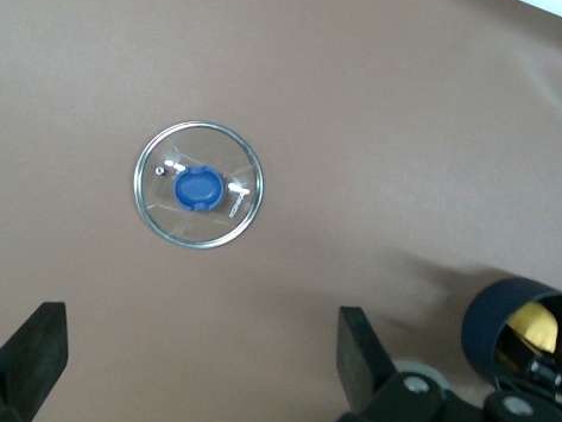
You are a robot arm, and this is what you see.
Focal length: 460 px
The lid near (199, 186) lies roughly 414 millimeters from the fingertips.
